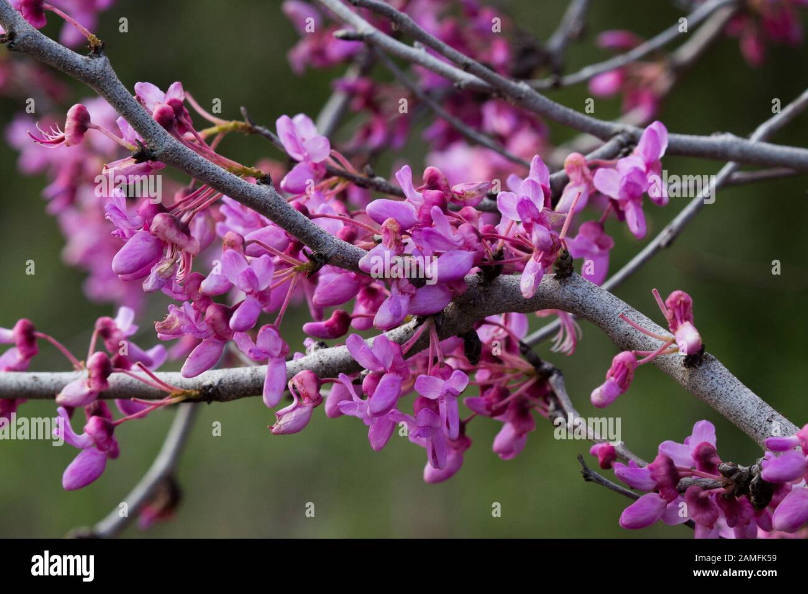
Operator: Ignore everything else; how wide is the pink flower at (89, 446)?
Robot: 0.9 cm
Operator: The pink flower at (89, 446) — depth?
Robot: 16.3 cm
